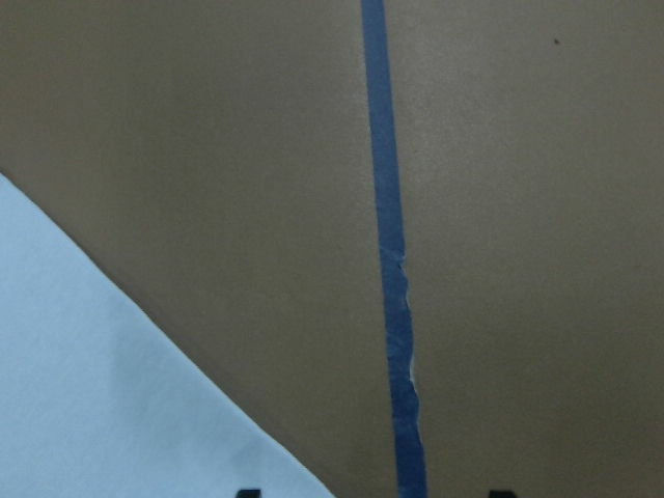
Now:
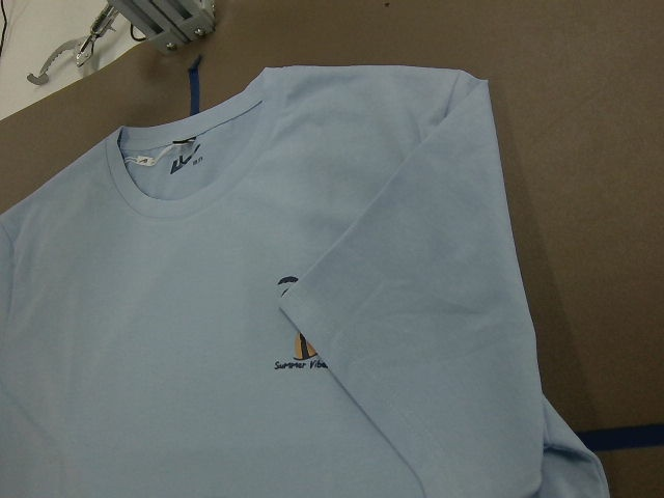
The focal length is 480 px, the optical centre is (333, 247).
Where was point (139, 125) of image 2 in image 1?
out of view
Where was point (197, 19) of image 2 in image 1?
out of view
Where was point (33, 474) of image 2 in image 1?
out of view
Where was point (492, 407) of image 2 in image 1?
out of view
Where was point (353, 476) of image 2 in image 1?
out of view
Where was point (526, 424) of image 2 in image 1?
out of view
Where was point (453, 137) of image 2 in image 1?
out of view
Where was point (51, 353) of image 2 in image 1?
out of view
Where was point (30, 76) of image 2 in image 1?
out of view
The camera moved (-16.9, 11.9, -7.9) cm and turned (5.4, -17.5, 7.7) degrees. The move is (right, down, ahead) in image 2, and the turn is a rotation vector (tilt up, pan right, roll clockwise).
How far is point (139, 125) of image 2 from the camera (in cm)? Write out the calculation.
Same point in image 1: out of view, so can't triangulate
Depth by eye ≈ 45.6 cm
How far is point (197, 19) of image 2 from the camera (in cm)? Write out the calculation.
Same point in image 1: out of view, so can't triangulate
Depth by eye ≈ 42.7 cm
